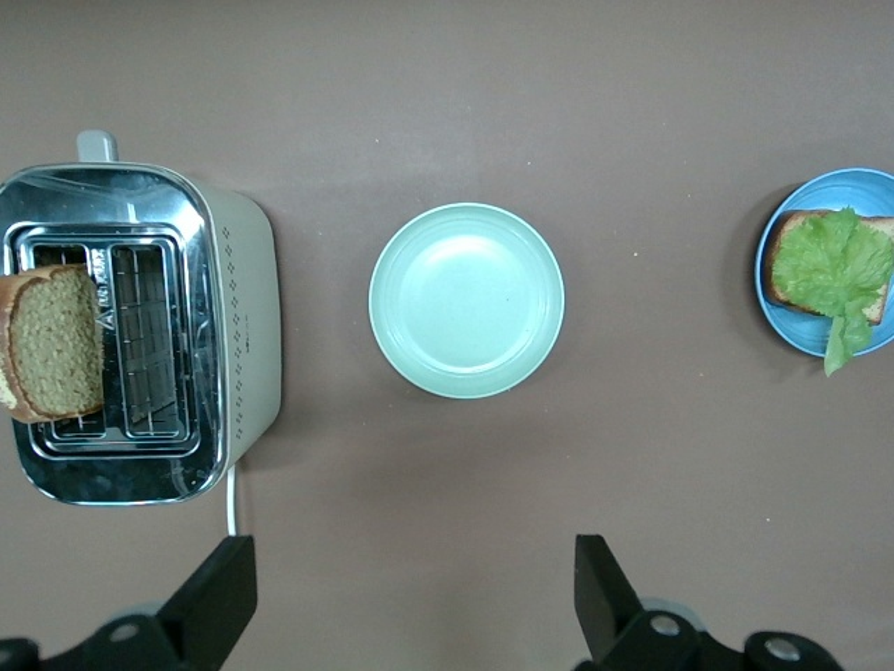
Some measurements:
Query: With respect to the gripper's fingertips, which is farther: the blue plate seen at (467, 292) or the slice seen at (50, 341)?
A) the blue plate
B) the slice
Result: A
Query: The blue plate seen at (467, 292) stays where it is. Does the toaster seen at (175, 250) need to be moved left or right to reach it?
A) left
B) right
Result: B
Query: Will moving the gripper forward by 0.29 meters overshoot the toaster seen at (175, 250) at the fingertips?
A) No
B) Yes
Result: B
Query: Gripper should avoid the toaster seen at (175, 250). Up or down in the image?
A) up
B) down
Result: B
